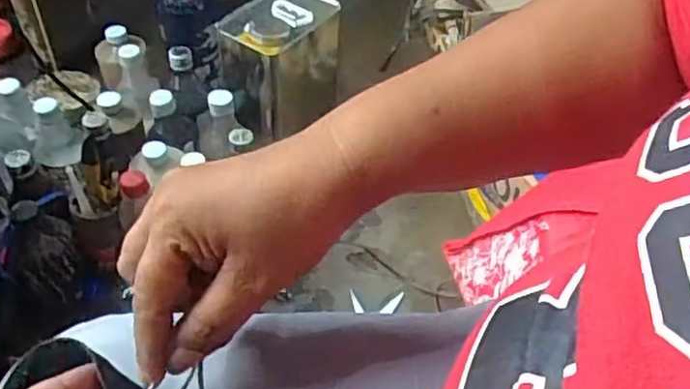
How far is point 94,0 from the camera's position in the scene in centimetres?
126.2

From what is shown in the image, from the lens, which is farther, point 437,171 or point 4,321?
point 4,321

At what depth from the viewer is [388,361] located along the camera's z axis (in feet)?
1.104

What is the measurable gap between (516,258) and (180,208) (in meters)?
0.375

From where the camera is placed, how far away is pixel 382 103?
307mm

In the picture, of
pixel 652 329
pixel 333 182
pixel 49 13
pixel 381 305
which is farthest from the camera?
pixel 49 13

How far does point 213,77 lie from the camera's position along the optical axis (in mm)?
1016

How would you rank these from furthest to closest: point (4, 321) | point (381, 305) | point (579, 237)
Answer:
1. point (381, 305)
2. point (4, 321)
3. point (579, 237)

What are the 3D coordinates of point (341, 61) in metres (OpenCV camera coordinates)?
(-0.006, -0.234, 1.180)

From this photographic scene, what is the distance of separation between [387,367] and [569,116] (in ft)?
0.489

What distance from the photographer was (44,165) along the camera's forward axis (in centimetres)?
88.0

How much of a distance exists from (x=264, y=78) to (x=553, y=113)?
728 millimetres

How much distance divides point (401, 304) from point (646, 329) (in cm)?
73.4

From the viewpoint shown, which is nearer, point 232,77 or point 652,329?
point 652,329

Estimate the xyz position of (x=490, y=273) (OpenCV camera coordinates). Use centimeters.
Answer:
(13.1, 7.1, 60.2)

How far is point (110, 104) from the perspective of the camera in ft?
2.925

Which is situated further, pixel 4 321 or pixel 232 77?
pixel 232 77

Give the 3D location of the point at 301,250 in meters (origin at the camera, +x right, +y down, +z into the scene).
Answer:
(-0.018, 0.024, 0.289)

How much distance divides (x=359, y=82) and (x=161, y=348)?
2.986ft

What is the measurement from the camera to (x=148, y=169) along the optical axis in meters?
0.825

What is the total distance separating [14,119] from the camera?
2.768ft

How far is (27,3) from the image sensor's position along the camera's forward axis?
3.444 ft

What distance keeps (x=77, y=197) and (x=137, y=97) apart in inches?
8.96
